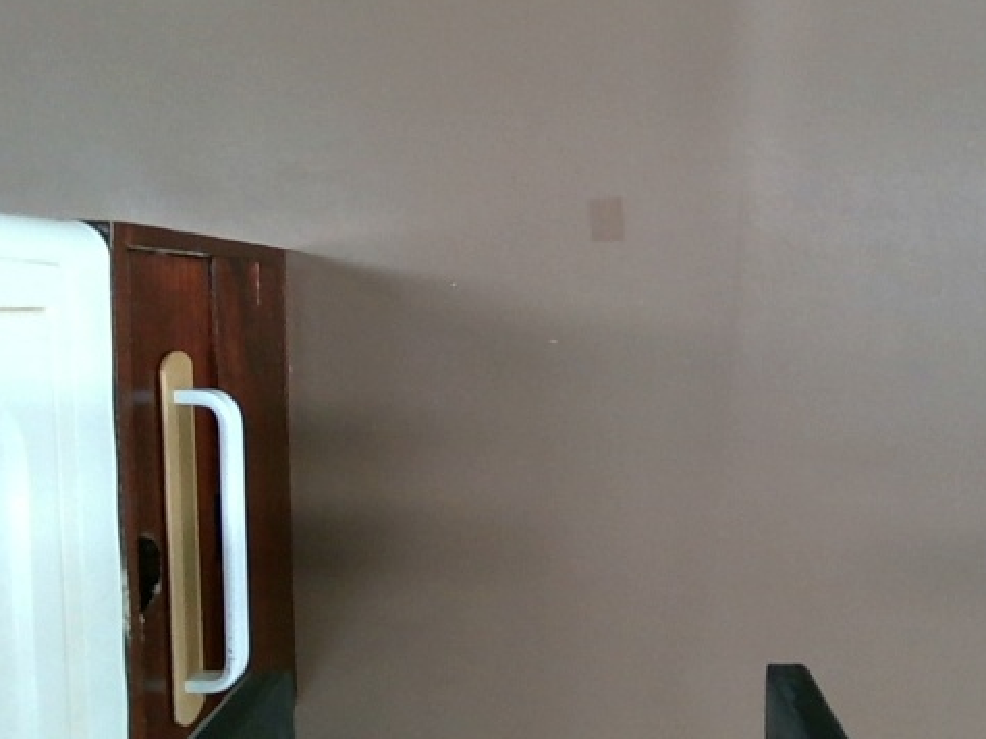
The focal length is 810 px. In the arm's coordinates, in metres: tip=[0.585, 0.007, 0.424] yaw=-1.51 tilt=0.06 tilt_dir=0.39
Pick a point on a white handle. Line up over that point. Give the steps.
White handle: pixel (218, 403)
Going straight down, the gripper lands at: (575, 395)
Gap right in the image ~ -0.185 m
Gap up in the image ~ 0.016 m
Image right, in the arm's axes = (cos(yaw), sin(yaw)) = (cos(-1.51), sin(-1.51)) = (0.061, -0.998)
Image up, in the arm's axes = (-sin(yaw), cos(yaw)) = (0.998, 0.061)
Move = gap right * image right + gap up * image up = -0.185 * (0.061, -0.998) + 0.016 * (0.998, 0.061) = (0.005, 0.186) m
Goal = tip + move = (0.585, 0.007) + (0.005, 0.186) = (0.590, 0.193) m
Distance to move = sqrt(0.005**2 + 0.186**2) = 0.186 m
Lined up before moving (within 0.02 m)? 0.186 >= 0.02, so no
